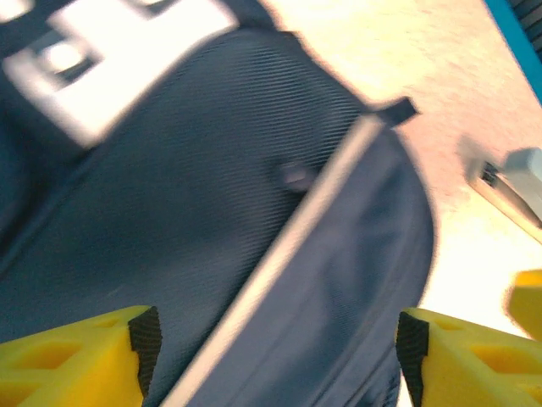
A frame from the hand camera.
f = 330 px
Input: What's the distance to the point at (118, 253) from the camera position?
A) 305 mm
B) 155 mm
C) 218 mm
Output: B
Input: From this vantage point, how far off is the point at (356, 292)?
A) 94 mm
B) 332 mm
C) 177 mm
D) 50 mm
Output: C
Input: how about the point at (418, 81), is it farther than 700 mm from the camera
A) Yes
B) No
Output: B
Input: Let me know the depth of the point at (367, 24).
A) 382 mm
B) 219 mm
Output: A
